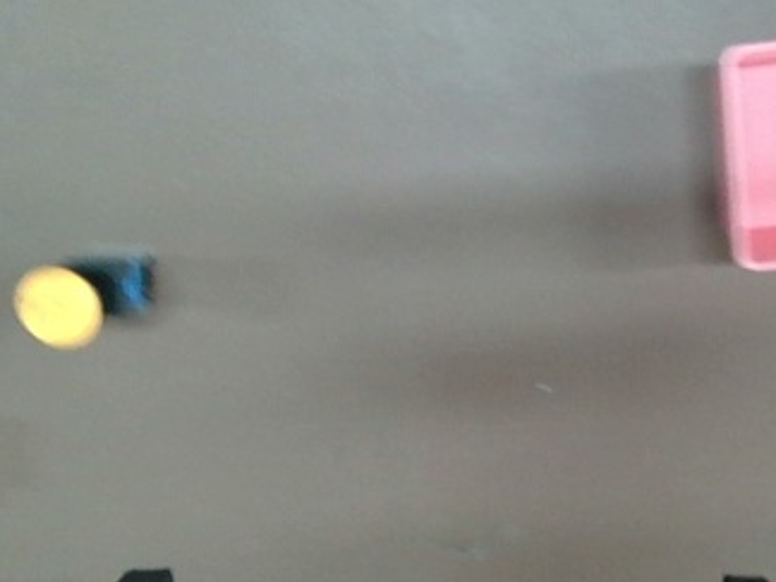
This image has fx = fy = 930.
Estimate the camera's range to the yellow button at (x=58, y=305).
45.2 cm
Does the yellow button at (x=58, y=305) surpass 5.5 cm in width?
no
